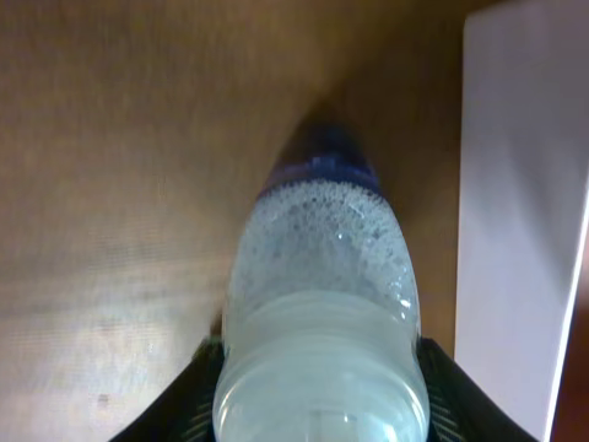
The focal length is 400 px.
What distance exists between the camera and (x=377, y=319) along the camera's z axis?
0.264ft

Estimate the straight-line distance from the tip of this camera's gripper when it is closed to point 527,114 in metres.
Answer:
0.09

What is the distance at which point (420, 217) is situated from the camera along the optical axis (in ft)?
0.61

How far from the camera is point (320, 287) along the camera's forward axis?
3.24 inches

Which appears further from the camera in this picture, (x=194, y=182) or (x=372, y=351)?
(x=194, y=182)

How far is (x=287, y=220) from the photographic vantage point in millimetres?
91

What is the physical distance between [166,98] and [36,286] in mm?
128

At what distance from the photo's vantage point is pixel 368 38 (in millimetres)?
161

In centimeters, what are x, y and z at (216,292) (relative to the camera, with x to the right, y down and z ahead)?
(-4.1, 3.8, 21.4)

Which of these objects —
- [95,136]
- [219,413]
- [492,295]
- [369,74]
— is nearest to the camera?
[219,413]

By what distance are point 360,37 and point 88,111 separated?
12.3 centimetres

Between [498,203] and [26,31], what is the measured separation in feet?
0.66

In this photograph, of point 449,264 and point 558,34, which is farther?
point 449,264

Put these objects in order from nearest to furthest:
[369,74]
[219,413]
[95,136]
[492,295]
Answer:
[219,413]
[492,295]
[369,74]
[95,136]

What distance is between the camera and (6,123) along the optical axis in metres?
0.19

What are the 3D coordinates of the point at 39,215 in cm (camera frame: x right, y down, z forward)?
(-12.6, -0.3, 20.6)

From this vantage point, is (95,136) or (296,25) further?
(95,136)

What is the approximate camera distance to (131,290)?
0.715ft

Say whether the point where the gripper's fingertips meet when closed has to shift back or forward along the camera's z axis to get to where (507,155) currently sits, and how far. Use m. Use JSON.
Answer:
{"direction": "forward", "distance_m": 0.030}

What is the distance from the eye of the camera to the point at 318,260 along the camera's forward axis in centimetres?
8.5

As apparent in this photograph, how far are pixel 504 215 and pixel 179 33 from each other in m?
0.15

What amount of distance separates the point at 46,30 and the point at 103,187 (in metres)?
0.07

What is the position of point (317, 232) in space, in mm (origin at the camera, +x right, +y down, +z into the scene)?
(5, 3, 88)

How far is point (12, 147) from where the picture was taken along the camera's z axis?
0.19m

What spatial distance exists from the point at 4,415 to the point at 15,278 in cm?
10.5

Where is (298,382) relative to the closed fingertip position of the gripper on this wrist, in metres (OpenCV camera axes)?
(-0.006, -0.005, -0.024)

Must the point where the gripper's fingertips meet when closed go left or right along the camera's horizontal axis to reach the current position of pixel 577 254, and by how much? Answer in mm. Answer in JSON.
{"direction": "right", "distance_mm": 60}
